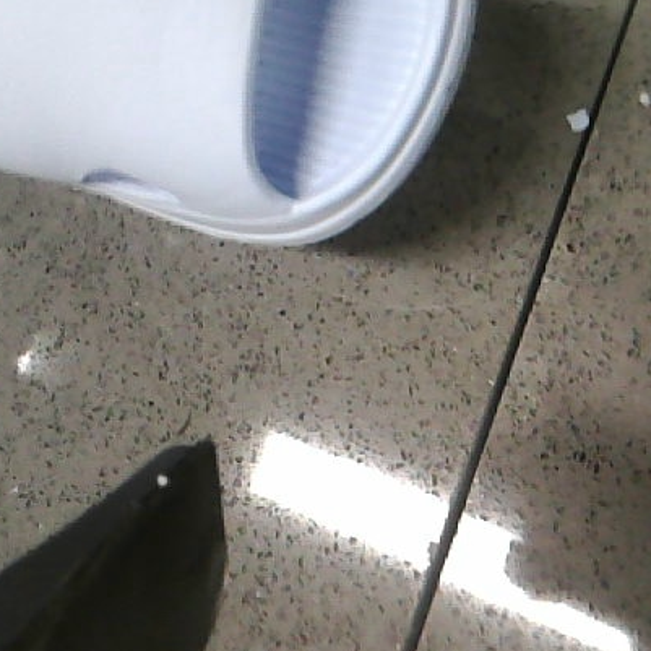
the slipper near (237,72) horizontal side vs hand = Left.
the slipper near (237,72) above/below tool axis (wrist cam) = Up by 2 inches.
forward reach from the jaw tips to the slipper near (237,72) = 5 inches.
